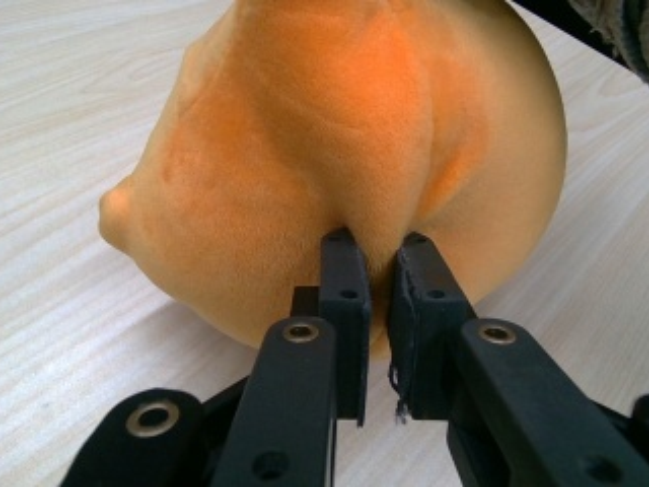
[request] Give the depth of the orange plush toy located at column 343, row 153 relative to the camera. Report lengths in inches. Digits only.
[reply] 3.5
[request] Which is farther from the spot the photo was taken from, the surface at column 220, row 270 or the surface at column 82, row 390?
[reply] surface at column 82, row 390
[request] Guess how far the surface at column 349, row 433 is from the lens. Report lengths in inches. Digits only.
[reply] 6.2
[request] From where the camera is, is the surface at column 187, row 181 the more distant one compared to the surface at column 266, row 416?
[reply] Yes.
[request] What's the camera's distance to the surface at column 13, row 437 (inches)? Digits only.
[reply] 5.5
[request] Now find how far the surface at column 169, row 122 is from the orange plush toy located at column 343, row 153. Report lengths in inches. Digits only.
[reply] 1.9
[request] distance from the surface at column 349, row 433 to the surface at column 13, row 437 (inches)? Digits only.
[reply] 4.3
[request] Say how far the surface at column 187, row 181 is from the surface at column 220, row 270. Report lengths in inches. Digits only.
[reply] 0.9
